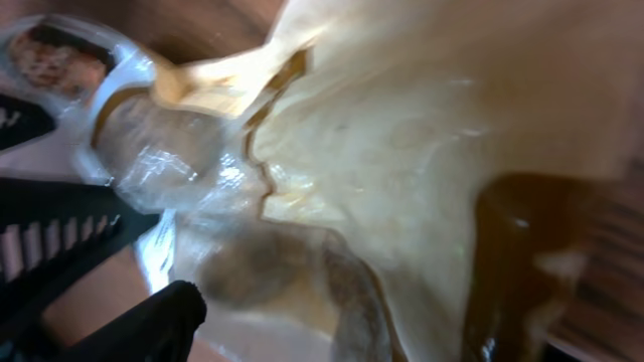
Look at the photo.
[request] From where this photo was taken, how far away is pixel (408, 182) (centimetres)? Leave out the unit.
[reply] 8.7
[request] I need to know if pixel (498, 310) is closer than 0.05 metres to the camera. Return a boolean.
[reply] False
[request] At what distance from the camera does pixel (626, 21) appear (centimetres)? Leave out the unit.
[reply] 6.3
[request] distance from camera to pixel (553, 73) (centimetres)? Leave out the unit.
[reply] 7.0
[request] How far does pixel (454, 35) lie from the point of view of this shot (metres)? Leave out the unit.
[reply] 0.077
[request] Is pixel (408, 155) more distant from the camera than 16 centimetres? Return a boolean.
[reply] False
